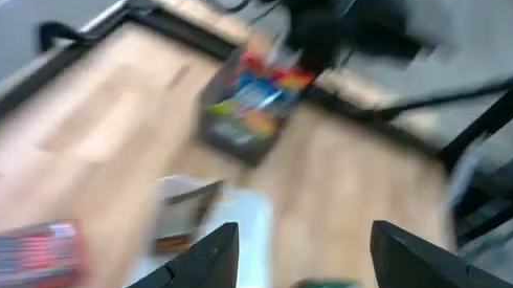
Relative to the claw's center line in the wrist camera, how far up or down is the red-topped packet at (x=35, y=251)? Estimate: 5.1 in down.
would 10 in of forward travel leave the gripper short of the red-topped packet at (x=35, y=251) No
need to line the fingers up with the red-topped packet at (x=35, y=251), which way, left or right? Left, I think.
